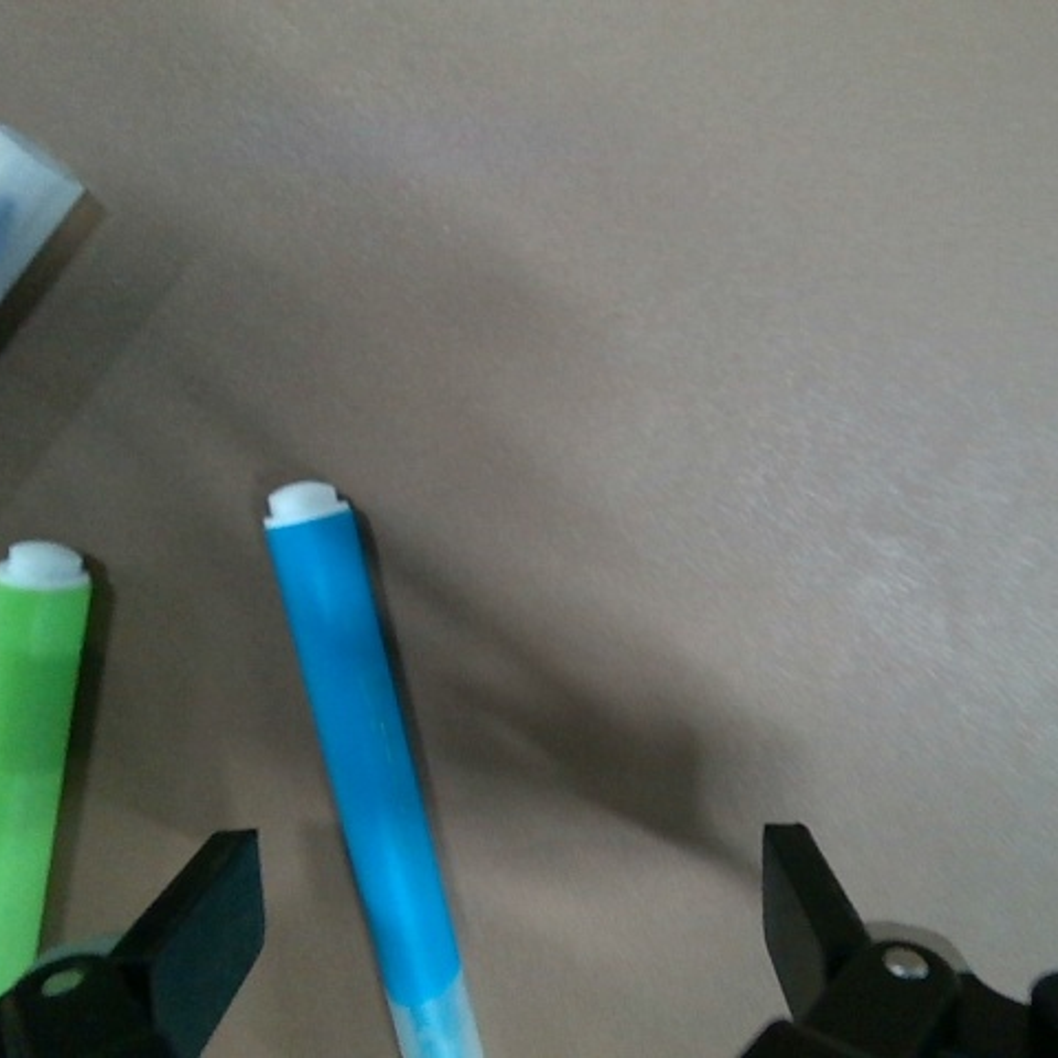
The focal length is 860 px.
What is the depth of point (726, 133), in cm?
14.6
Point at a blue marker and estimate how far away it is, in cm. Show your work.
Position in the image: (316, 552)
Edge pixels: (330, 784), (410, 764)
Apparent size = sqrt((410 - 330)**2 + (784 - 764)**2) = 82 px
True size ~ 1.4 cm
Depth = focal length * true size / apparent size = 860 * 1.4 / 82 = 14.7 cm
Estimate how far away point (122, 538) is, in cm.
15.3
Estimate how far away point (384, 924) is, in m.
0.152
